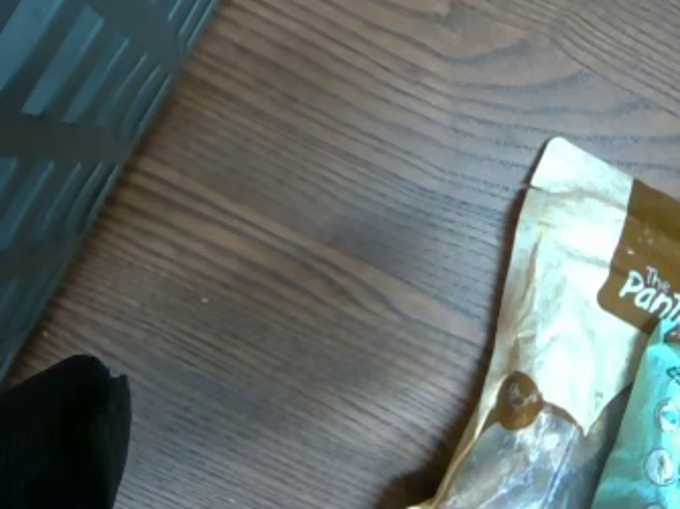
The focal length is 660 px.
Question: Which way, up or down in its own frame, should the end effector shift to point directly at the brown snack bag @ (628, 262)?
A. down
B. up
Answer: A. down

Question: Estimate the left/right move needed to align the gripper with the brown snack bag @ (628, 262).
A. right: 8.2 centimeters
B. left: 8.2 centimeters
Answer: A. right: 8.2 centimeters

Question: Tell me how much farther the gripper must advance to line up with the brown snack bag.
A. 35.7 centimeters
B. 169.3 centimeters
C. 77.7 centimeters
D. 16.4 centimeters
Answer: D. 16.4 centimeters

